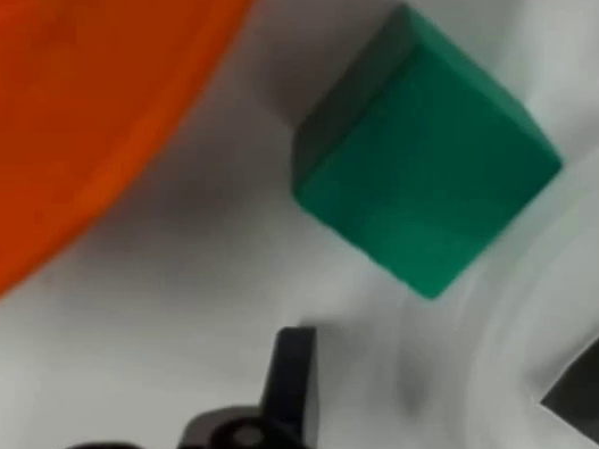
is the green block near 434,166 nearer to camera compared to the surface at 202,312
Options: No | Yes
Yes

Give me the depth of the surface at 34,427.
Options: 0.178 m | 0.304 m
0.178 m

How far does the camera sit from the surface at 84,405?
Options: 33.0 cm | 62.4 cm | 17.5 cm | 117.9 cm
17.5 cm

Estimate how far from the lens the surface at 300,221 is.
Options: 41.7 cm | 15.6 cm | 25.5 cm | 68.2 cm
15.6 cm

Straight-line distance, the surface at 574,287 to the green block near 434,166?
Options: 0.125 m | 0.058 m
0.058 m

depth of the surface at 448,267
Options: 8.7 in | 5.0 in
5.0 in

